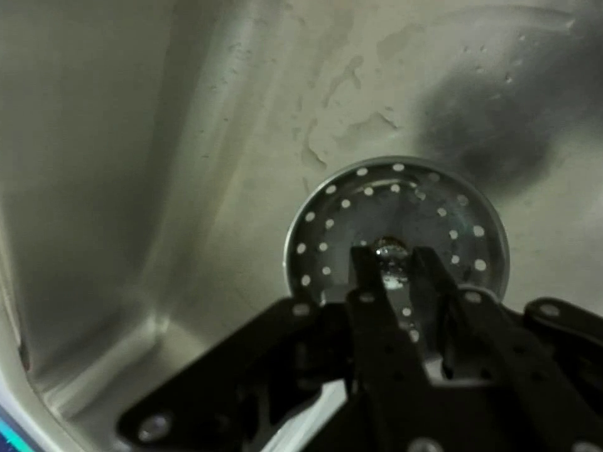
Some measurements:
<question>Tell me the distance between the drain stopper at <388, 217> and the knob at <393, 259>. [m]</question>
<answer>About 0.017m.</answer>
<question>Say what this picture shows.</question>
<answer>A black gripper is reaching toward the center of a round metal strainer with holes in a stainless steel sink.</answer>
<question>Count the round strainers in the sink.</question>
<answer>There is one round strainer.</answer>
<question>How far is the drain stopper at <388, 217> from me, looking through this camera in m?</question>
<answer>0.174m.</answer>
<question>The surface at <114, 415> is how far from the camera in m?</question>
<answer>0.353m from the camera.</answer>
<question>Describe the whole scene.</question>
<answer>The camera looks down into a metal sink with some water drops and wet patches on its surface. A round perforated strainer sits on the bottom, and the fingers of a black gripper are at the small shiny knob in its middle. A dark, blurry shadow falls on the sink near the strainer.</answer>
